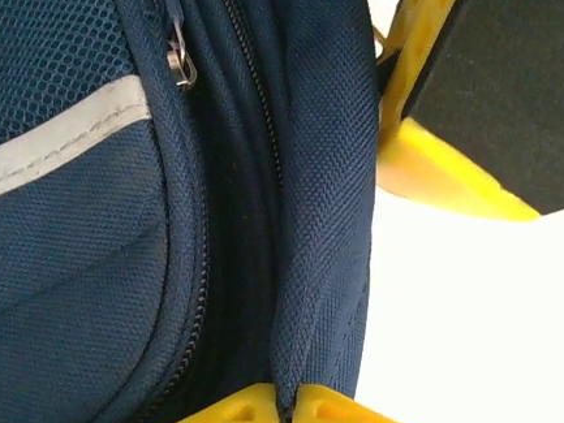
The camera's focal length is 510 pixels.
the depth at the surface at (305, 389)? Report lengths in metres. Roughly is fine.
0.09 metres.
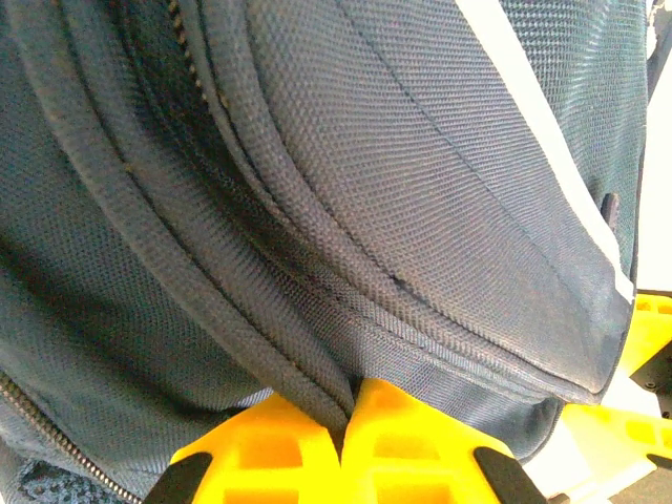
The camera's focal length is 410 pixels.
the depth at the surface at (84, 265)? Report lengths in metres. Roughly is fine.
0.07 metres.
